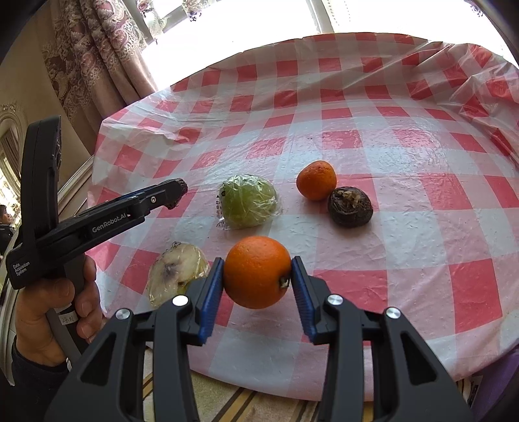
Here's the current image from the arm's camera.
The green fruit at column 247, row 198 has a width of five centimetres.
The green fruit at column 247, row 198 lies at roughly eighteen centimetres from the camera.
